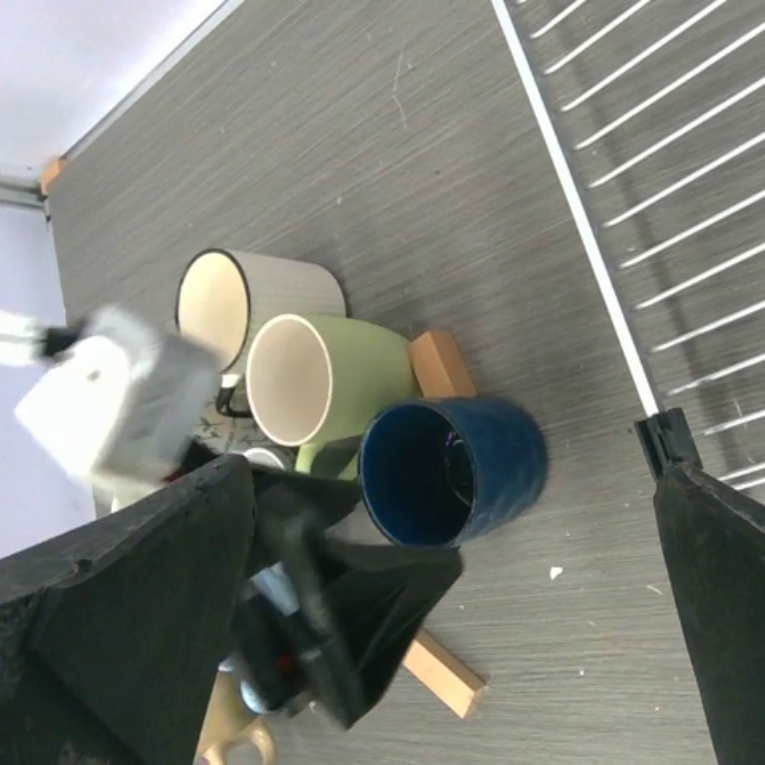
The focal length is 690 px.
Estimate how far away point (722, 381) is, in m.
0.372
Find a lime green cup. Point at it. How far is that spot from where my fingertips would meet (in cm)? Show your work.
Where the fingertips would meet: at (452, 474), depth ≈ 14.9 cm
Lime green cup: at (327, 402), depth ≈ 40.6 cm
Forward = object depth - fingertip depth = 40.6 - 14.9 = 25.7 cm
Right of the fingertips ≈ -7.9 cm
Down from the fingertips ≈ -1.1 cm
Distance = √(forward² + right² + down²) = √(25.7² + (-7.9)² + (-1.1)²) = 26.9 cm
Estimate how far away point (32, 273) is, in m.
0.869
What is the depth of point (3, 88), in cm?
68.3
